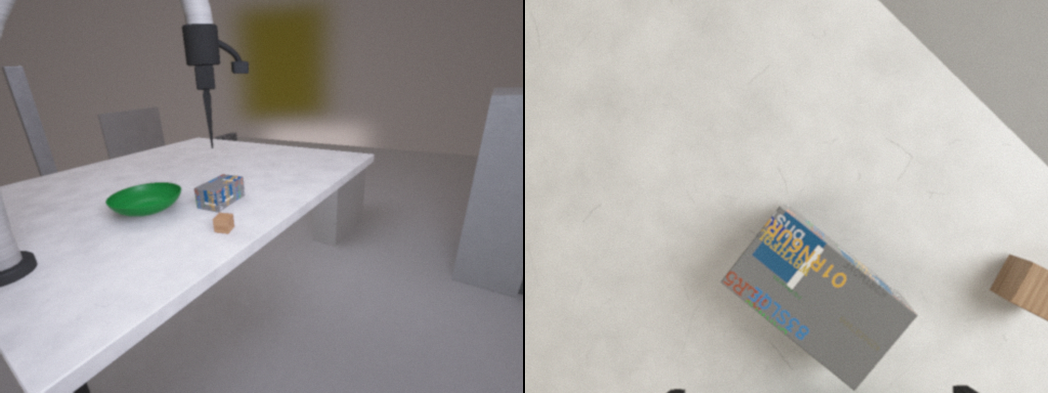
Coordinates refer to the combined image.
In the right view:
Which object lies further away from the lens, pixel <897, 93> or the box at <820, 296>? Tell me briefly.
Pixel <897, 93> sits farther back.
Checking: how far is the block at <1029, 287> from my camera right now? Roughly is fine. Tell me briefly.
26 cm or so.
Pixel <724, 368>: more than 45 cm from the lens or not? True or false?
false
